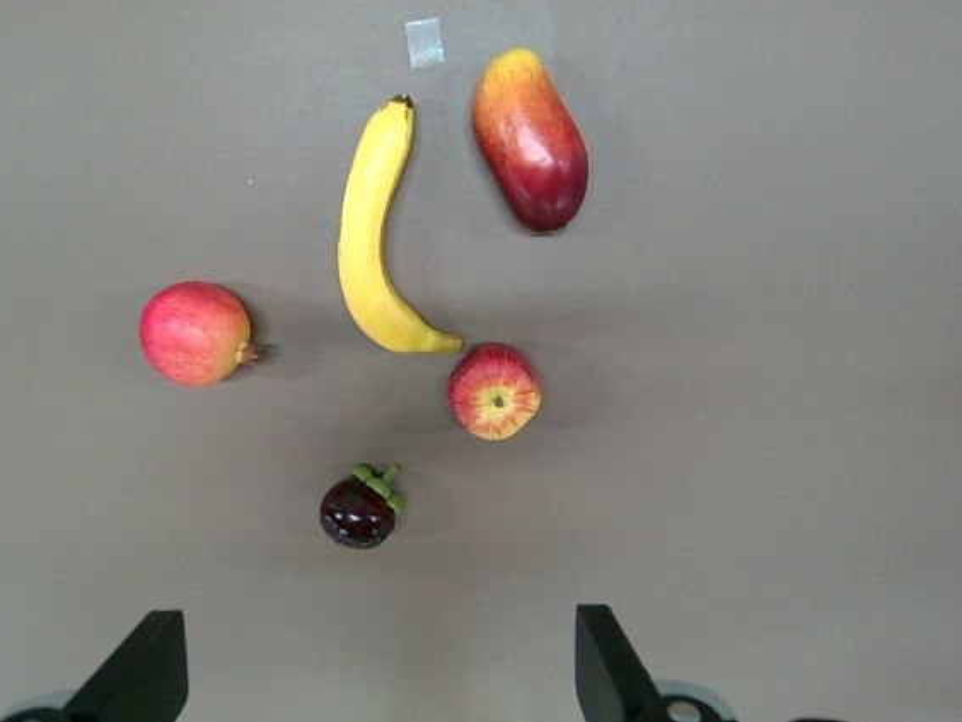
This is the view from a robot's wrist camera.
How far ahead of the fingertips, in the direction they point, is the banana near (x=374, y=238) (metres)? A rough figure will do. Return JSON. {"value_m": 0.32}
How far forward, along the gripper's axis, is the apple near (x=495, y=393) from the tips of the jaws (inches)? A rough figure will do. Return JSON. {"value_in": 12}
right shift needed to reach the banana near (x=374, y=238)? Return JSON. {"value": false}
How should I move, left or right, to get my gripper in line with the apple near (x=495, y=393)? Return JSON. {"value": "right"}
